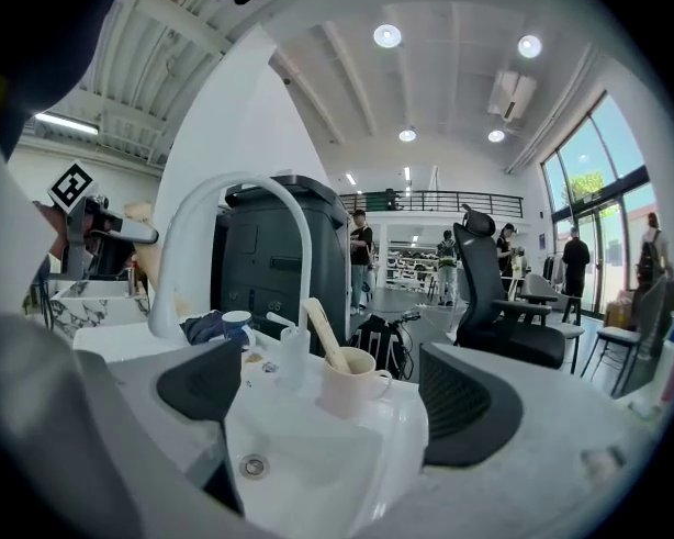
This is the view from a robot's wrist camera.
Query: Tell me which of the cream toothbrush near <324, 332> and the spot at <366, 176> is more distant from the lens. Use a full sentence.
Result: In this photo, of the cream toothbrush near <324, 332> and the spot at <366, 176>, the more distant one is the spot at <366, 176>.
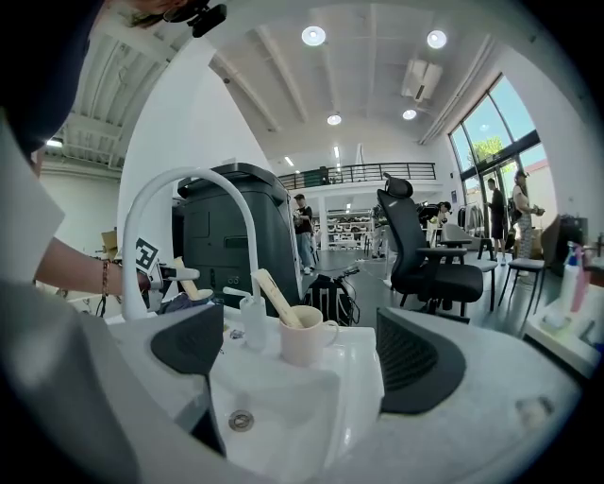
Query: Tell me which of the mug near <304, 344> and the spot at <398, 244> is more distant from the lens. Use a full sentence.
Result: In this photo, of the mug near <304, 344> and the spot at <398, 244>, the more distant one is the spot at <398, 244>.
